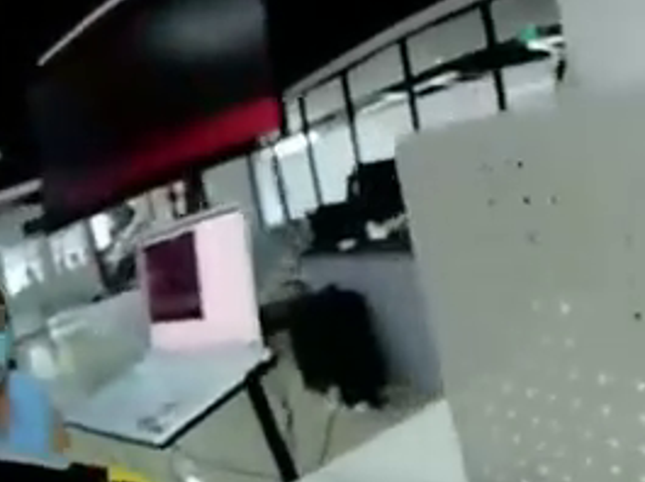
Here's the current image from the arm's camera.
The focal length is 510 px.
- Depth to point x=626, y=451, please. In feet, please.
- 1.0 ft
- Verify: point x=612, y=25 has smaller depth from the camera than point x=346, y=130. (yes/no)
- Yes
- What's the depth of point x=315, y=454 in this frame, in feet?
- 7.6 ft
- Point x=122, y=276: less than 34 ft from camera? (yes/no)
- Yes
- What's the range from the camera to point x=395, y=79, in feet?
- 16.0 ft
